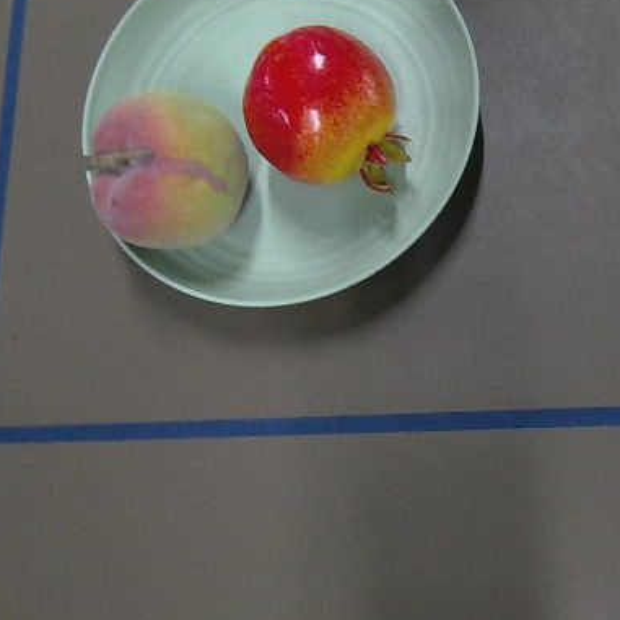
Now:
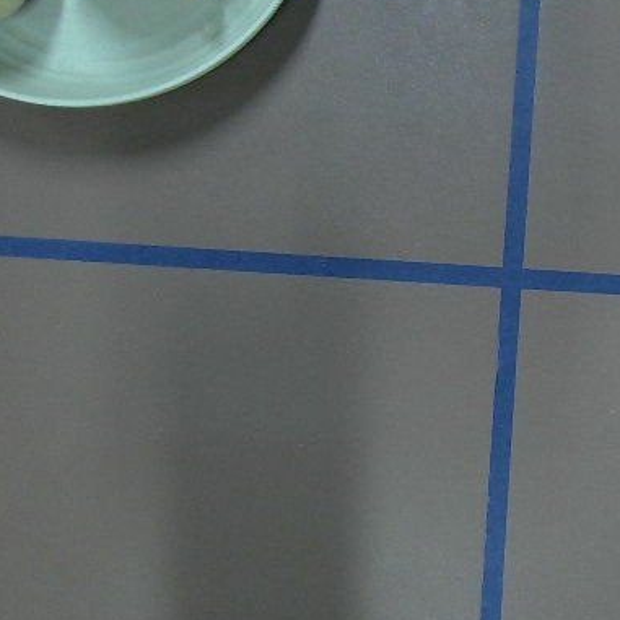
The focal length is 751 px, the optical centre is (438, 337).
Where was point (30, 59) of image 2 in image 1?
[237, 266]
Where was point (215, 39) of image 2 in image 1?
[391, 231]
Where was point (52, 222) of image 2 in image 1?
[264, 404]
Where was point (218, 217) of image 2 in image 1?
[408, 384]
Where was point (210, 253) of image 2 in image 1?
[404, 418]
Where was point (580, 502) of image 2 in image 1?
out of view
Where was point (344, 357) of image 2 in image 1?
[537, 505]
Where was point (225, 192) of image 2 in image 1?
[412, 362]
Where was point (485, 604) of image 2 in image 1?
out of view
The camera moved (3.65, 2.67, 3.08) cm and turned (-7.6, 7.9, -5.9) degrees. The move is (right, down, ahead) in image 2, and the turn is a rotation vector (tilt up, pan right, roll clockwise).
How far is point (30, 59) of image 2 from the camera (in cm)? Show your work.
In image 1: (237, 266)
Lens distortion: small
Without the rotation = (237, 266) rotated by (7.6, -7.9, 5.9) degrees = (129, 130)
Shift in x = 129 - 30 = 99 px
Pixels from centre = 129 - 438 = -309 px
Depth = (focal length · move right - pixels from centre · move ahead) / shift = (751 · 3.65 - (-309) · 3.08) / 99 = (2741.15 - (-951.72)) / 99 = 3692.87 / 99 = 37.3 cm
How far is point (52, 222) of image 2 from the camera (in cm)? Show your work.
In image 1: (264, 404)
Lens distortion: small
Without the rotation = (264, 404) rotated by (7.6, -7.9, 5.9) degrees = (150, 280)
Shift in x = 150 - 52 = 98 px
Pixels from centre = 150 - 438 = -288 px
Depth = (focal length · move right - pixels from centre · move ahead) / shift = (751 · 3.65 - (-288) · 3.08) / 98 = (2741.15 - (-887.04)) / 98 = 3628.19 / 98 = 37.0 cm
